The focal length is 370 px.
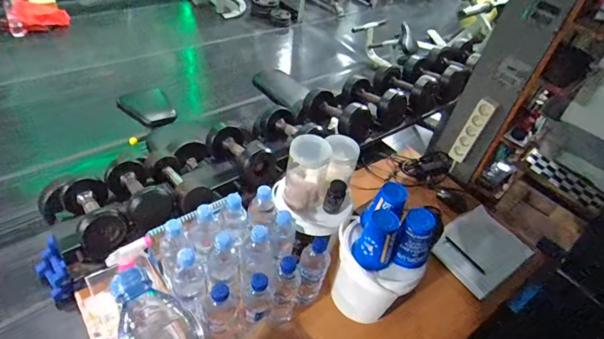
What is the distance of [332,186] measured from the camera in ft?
2.893

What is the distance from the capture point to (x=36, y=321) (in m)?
1.649

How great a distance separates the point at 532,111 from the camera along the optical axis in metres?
1.394

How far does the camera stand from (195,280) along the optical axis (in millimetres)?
774

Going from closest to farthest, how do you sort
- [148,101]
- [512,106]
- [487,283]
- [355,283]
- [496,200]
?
[355,283] < [487,283] < [512,106] < [496,200] < [148,101]

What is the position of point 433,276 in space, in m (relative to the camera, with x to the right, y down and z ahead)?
(0.385, 0.316, 1.077)

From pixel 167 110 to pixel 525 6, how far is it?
1.840 metres

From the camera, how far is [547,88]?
1.380 m

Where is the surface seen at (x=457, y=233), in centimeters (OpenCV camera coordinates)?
(51.9, 21.5, 122.3)

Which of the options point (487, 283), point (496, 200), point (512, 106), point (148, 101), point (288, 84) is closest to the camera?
point (487, 283)

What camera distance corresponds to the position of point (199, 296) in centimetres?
80.4

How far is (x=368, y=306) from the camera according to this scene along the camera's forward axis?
86.5cm

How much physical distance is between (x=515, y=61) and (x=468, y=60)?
111.4 centimetres

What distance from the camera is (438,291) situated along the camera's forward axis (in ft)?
3.481

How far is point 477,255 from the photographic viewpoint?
1188mm

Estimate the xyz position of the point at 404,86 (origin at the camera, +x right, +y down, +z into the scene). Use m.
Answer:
(0.491, -0.397, 1.776)

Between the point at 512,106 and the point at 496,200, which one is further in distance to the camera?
the point at 496,200

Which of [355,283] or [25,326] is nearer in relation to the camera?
[355,283]

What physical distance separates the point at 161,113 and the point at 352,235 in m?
1.689

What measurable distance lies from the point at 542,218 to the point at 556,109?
576mm

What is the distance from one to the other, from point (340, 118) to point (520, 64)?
25.06 inches

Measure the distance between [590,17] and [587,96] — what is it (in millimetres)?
679

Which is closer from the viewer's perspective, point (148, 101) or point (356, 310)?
point (356, 310)
